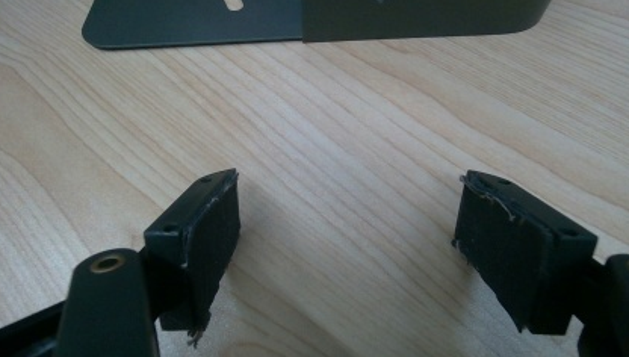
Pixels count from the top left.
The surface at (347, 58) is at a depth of 0.144 m.
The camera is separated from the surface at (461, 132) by 0.123 m.
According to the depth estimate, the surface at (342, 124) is 0.126 m from the camera.
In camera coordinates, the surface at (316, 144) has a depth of 0.122 m.
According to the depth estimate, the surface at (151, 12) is 0.158 m from the camera.
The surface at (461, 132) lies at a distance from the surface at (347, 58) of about 0.058 m.
